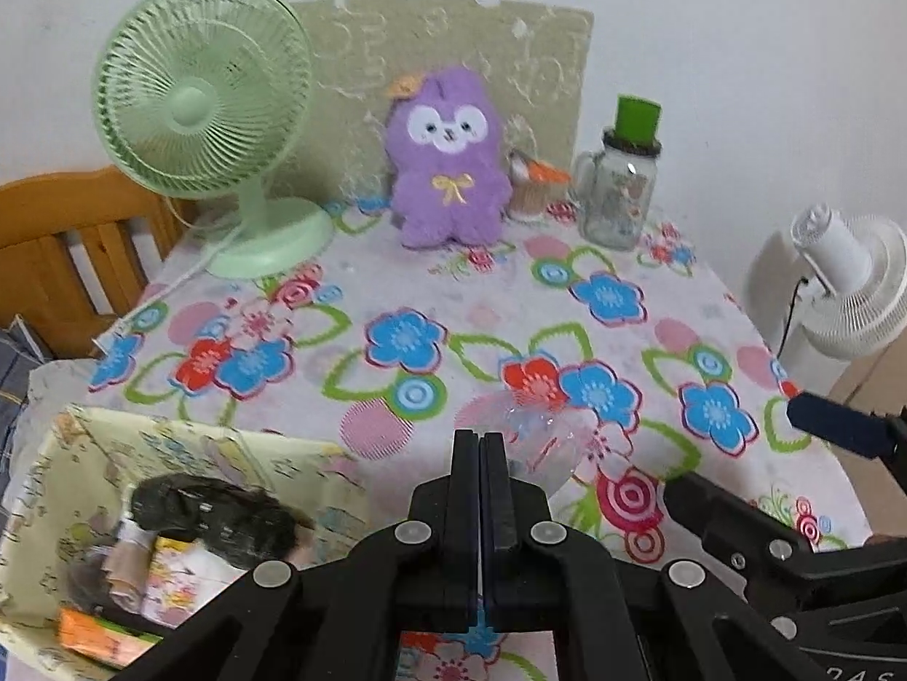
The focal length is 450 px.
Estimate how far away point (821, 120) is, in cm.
55.9
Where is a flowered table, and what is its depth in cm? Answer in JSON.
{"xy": [466, 328], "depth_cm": 41.4}
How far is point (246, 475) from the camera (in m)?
0.212
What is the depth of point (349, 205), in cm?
59.3
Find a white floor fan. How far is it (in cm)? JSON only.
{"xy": [838, 285], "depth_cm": 58.2}
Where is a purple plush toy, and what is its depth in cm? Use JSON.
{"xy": [448, 168], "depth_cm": 47.4}
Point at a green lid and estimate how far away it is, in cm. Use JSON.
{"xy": [638, 120], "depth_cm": 44.2}
